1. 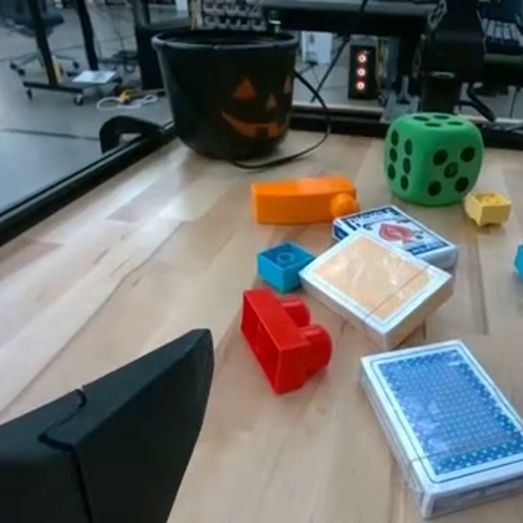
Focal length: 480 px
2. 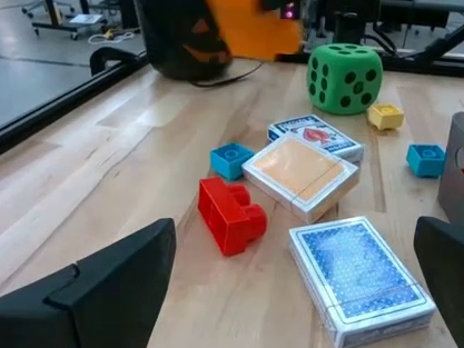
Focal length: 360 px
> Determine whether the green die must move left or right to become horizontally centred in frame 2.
left
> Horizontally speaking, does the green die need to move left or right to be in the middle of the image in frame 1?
left
